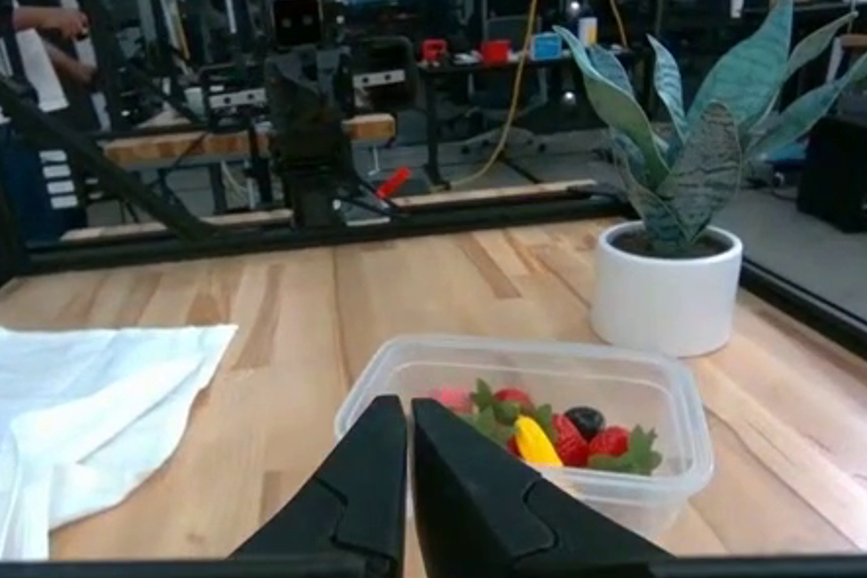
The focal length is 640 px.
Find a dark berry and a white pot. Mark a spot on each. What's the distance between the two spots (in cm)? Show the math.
Dark berry: at (588, 418), depth: about 36.0 cm
White pot: at (662, 308), depth: about 45.8 cm
Difference across the image: about 10.9 cm
Depth difference = 45.8 - 36.0 = 9.8 cm
Total distance = sqrt(difference across the image^2 + depth difference^2) = sqrt(10.9^2 + 9.8^2) = 14.7 cm
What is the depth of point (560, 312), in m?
0.54
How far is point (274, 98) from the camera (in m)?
0.68
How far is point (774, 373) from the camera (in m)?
0.43
